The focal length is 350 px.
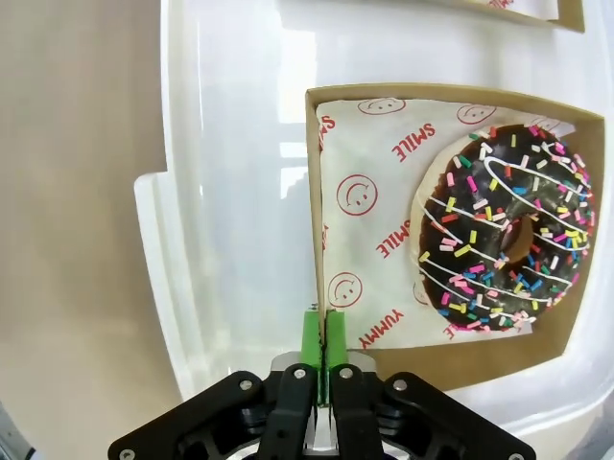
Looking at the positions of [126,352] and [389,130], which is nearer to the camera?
[389,130]

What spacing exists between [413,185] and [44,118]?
0.20m

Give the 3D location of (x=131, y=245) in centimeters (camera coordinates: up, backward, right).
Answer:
(-0.3, -17.0, -9.4)

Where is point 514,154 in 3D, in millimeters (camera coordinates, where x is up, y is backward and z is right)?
(32, -113, 79)

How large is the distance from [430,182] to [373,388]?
0.273 ft

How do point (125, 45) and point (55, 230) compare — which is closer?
point (125, 45)

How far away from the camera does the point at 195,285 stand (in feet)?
0.50

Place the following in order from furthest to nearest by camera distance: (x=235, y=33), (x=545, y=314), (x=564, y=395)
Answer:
1. (x=564, y=395)
2. (x=545, y=314)
3. (x=235, y=33)

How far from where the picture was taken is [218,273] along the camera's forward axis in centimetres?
15.9

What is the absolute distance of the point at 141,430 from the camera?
76 millimetres

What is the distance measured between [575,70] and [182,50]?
0.647 ft

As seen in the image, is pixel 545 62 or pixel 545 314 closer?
pixel 545 62

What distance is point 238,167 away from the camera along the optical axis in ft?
0.48

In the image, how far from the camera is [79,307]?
0.18 meters

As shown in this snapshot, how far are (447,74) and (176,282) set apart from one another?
15.3 centimetres

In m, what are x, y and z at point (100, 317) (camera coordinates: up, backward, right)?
(-0.048, -0.185, -0.129)

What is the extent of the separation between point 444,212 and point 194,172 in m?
0.10

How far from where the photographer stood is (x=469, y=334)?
0.17m

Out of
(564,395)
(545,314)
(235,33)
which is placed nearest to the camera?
(235,33)

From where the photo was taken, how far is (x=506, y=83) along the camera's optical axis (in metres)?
0.13

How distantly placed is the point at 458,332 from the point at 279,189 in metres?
0.12

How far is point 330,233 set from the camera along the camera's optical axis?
0.16 metres

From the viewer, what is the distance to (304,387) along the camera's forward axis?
0.319 ft
